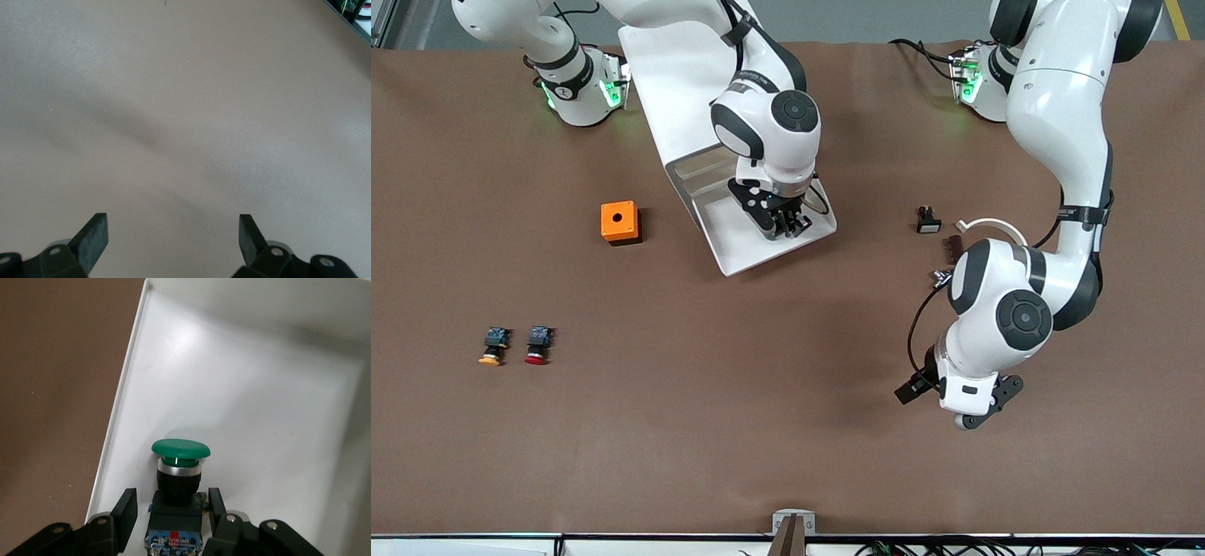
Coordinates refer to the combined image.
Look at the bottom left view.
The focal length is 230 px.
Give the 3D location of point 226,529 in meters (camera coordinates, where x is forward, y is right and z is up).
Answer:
(0.106, 0.019, -0.053)

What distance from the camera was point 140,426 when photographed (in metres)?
0.16

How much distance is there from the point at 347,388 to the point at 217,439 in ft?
0.35

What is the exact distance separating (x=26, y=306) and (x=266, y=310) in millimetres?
246

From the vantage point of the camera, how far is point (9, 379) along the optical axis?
0.789 feet

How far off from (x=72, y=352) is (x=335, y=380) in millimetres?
253

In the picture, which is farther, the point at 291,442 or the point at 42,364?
the point at 42,364

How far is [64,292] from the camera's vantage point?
0.784 feet

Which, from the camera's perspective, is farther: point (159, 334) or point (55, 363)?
point (55, 363)

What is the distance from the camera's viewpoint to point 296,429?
0.561 ft

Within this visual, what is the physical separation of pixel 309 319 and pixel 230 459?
0.12 meters

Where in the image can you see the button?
(180,475)

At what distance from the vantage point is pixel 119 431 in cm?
16.1

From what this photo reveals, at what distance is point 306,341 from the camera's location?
0.17 m

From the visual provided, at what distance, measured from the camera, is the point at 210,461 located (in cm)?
16.7

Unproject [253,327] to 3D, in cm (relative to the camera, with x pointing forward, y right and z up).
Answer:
(16.8, 5.0, 6.8)

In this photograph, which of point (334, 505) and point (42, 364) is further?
point (42, 364)

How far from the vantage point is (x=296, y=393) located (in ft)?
0.56
